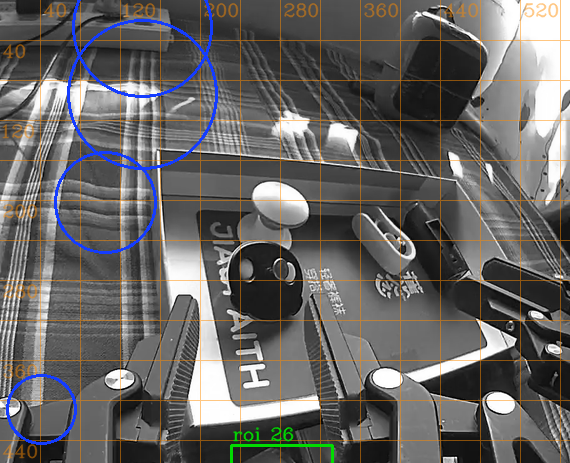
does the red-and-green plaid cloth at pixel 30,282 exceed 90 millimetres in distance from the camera Yep.
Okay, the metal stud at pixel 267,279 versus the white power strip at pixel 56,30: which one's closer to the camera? The metal stud.
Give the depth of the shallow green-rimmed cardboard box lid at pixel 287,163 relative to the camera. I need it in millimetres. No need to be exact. 236 millimetres.
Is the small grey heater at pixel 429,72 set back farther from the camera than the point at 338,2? Nope.
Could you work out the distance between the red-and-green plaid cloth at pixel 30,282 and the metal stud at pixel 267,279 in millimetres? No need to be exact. 120 millimetres.
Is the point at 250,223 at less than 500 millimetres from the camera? Yep.
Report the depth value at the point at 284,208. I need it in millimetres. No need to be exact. 210 millimetres.
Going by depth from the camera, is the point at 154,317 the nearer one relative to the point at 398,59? Yep.
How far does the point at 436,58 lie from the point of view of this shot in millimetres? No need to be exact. 371 millimetres.
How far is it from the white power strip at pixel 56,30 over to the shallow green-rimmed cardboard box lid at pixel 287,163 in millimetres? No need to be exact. 277 millimetres.
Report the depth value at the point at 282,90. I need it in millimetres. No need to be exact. 383 millimetres.
